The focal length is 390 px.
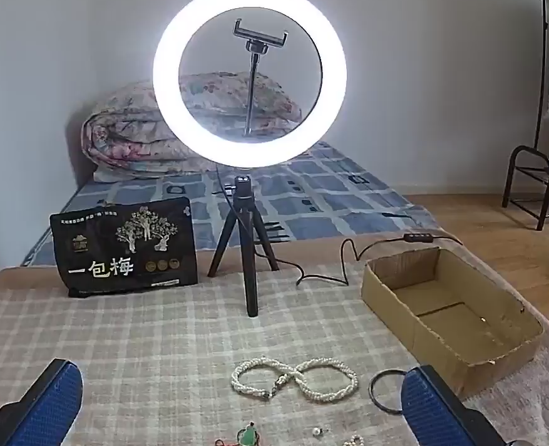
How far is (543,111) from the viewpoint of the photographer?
5.366 ft

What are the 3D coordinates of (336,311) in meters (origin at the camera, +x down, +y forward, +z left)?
(0.133, 0.573, -0.096)

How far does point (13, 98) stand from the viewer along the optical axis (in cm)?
73.2

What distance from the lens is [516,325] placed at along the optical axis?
473mm

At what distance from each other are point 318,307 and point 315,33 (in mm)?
396

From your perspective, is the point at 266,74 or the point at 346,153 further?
the point at 346,153

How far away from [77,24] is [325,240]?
1272 millimetres

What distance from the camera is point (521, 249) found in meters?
1.49

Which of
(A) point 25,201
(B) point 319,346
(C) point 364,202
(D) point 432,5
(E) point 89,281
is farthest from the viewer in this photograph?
(D) point 432,5

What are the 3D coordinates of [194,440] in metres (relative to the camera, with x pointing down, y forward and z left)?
(0.227, 0.352, 0.081)

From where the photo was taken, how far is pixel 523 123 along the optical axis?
204.2 centimetres

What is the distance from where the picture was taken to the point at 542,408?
1.206 feet

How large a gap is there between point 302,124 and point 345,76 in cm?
9.3

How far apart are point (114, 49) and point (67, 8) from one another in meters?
0.41

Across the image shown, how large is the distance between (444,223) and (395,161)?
1.487 feet

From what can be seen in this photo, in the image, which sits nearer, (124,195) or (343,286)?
(343,286)

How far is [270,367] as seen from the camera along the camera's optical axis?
1.515ft

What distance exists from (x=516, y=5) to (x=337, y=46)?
7.122 feet

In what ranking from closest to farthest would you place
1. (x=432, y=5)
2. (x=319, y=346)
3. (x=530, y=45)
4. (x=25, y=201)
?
(x=319, y=346), (x=25, y=201), (x=432, y=5), (x=530, y=45)

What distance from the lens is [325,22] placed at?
0.47 m

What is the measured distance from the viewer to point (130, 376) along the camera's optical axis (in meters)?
0.43

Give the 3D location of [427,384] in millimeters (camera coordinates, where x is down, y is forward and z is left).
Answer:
(43, 93, -43)

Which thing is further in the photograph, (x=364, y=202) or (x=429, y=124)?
(x=429, y=124)
